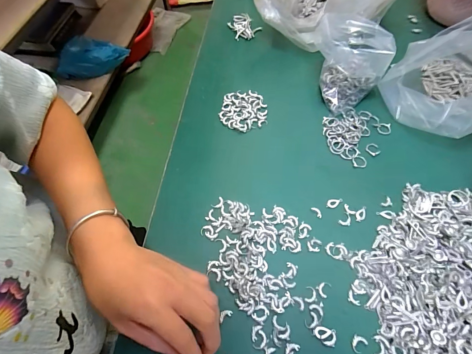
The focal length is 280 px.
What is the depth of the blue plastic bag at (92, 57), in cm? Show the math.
Edges: (59, 56), (128, 55)
True size ≈ 28.9 cm
Apparent size = sqrt((128 - 59)^2 + (56 - 55)^2) = 69 px
Distance = focal length * true size / apparent size = 280 * 28.9 / 69 = 117.3 cm
